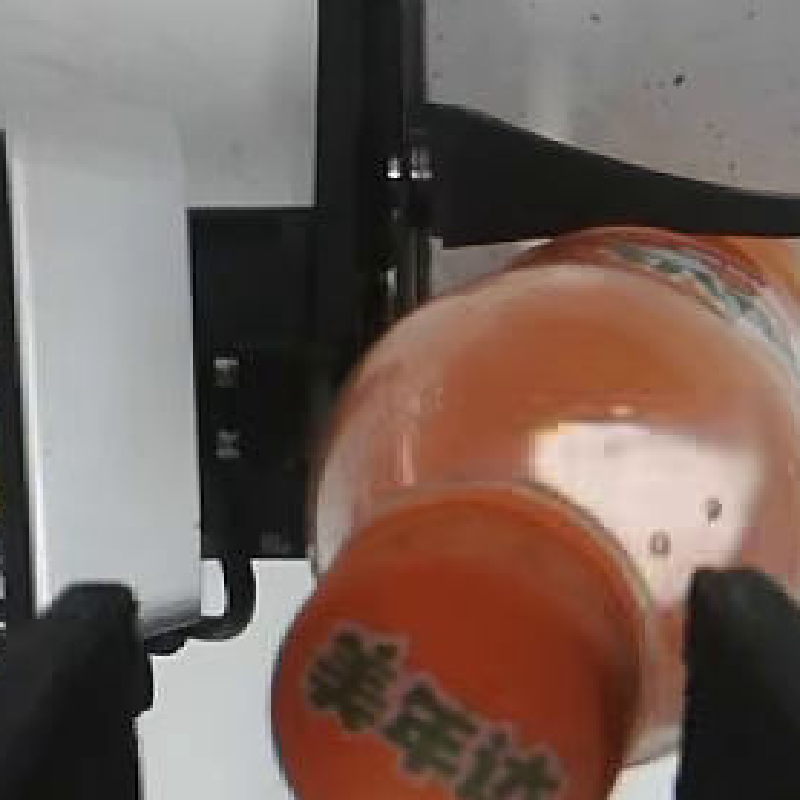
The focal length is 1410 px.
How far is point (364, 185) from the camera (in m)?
0.228
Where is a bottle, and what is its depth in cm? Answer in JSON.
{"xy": [588, 427], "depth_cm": 12.5}
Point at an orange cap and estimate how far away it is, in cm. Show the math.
Pixel: (456, 680)
Edge pixels: (292, 627), (628, 739)
Apparent span = √((628 − 292)² + (739 − 627)²) = 354 px
Actual span ≈ 2.6 cm
Distance from the camera = focal length × actual span / apparent span = 1410 × 2.6 / 354 = 10.4 cm
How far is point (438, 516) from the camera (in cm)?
10.9
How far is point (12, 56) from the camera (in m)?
0.360
